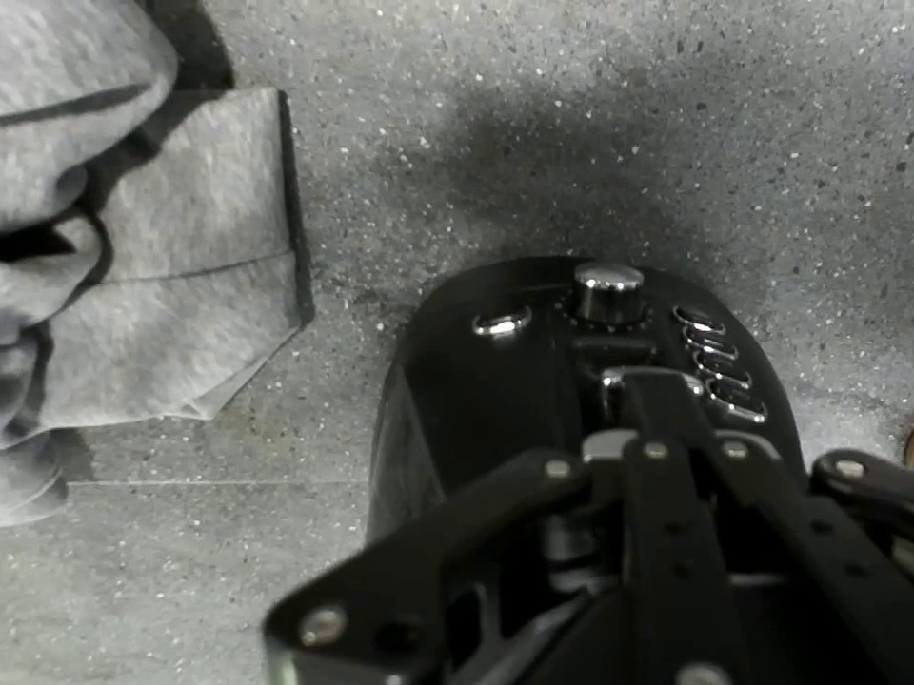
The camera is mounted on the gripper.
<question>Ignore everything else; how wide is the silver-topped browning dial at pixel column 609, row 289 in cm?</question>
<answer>Roughly 2.2cm</answer>
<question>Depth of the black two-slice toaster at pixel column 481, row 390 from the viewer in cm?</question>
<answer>Roughly 21.2cm</answer>
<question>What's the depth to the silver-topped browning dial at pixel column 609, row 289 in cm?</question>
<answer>Roughly 22.9cm</answer>
